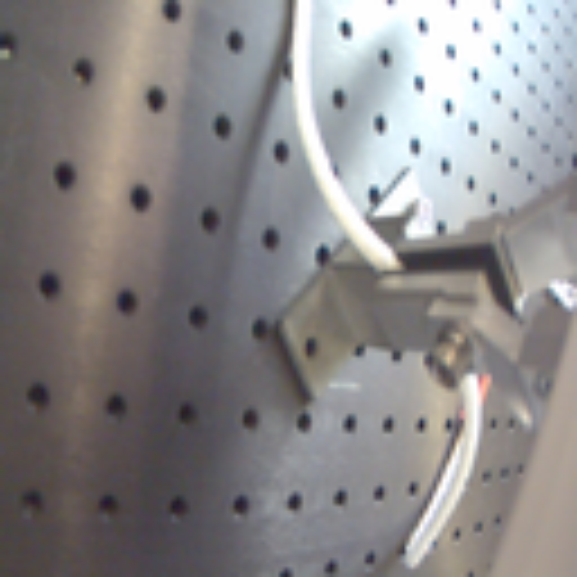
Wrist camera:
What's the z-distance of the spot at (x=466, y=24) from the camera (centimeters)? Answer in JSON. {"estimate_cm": 24.4}
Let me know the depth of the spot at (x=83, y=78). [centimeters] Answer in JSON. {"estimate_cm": 13.3}
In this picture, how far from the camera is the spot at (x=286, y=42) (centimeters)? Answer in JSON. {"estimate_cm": 17.2}
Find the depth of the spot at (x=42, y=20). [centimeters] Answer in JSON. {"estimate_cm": 12.0}
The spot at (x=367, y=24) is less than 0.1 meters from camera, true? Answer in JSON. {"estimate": false}
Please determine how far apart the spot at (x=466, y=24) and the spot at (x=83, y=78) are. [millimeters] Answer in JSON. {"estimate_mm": 209}
